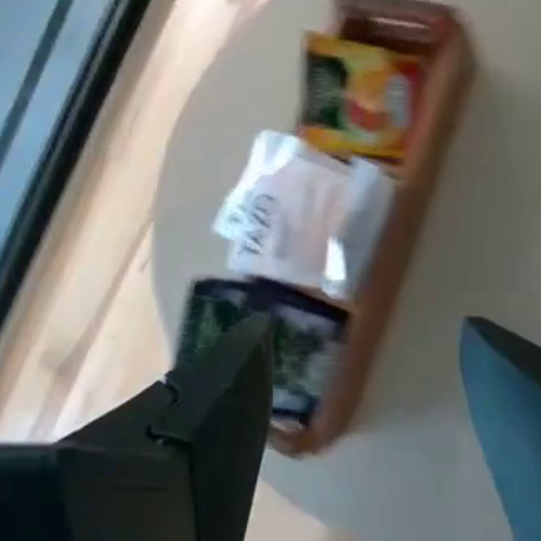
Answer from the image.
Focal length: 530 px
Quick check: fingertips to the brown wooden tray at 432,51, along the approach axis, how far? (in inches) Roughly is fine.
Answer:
8 inches
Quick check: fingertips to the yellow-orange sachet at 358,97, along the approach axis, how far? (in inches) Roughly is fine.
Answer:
8 inches
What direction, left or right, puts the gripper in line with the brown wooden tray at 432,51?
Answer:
right
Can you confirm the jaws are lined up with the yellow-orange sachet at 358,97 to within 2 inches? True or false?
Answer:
true
